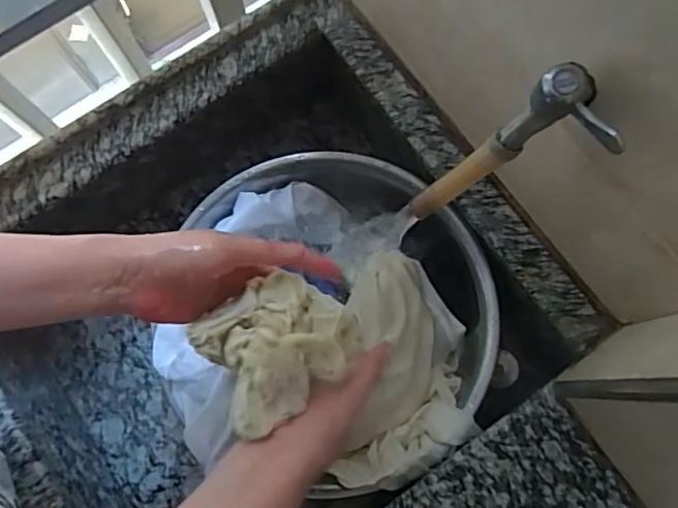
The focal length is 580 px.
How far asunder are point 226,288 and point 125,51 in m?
0.336

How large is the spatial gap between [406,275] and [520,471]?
8.64 inches

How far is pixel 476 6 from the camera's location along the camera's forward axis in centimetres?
43.7

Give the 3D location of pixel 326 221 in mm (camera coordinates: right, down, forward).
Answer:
(-16, -39, 696)

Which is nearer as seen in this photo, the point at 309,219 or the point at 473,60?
the point at 473,60

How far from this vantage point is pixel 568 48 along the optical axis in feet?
1.234

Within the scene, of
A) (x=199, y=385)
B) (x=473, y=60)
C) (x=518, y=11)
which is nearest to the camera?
(x=518, y=11)

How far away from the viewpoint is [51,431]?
60.4cm

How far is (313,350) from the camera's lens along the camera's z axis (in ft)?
1.387

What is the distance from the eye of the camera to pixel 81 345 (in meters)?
0.713

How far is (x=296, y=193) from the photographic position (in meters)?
0.675

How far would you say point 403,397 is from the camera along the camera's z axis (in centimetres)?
58.6

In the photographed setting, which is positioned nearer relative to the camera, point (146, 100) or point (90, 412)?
point (146, 100)

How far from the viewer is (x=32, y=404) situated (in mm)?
603

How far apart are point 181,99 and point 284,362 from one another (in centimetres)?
34.1

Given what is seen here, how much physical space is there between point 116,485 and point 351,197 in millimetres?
431

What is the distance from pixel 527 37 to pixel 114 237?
31.4 centimetres

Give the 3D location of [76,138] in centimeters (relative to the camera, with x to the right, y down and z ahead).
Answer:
(-26.7, -11.8, 58.9)

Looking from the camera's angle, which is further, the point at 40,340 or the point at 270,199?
the point at 40,340

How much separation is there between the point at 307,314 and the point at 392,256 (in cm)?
19.5

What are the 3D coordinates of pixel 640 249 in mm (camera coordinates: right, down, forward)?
(231, -4, 443)

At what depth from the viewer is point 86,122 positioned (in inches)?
23.38

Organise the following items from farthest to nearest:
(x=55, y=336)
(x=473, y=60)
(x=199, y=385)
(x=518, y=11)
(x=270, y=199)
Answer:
1. (x=55, y=336)
2. (x=270, y=199)
3. (x=199, y=385)
4. (x=473, y=60)
5. (x=518, y=11)
